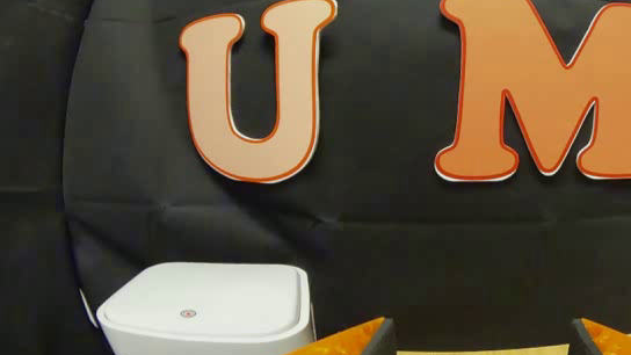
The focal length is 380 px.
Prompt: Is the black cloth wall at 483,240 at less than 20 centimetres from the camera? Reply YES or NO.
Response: NO

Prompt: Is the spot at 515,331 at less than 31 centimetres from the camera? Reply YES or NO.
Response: NO

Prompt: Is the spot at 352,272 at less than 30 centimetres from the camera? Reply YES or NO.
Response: NO

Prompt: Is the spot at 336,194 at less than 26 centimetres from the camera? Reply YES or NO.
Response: NO

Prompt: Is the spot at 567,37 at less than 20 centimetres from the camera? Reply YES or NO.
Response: NO

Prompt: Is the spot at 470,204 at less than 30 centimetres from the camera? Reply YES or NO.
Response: NO

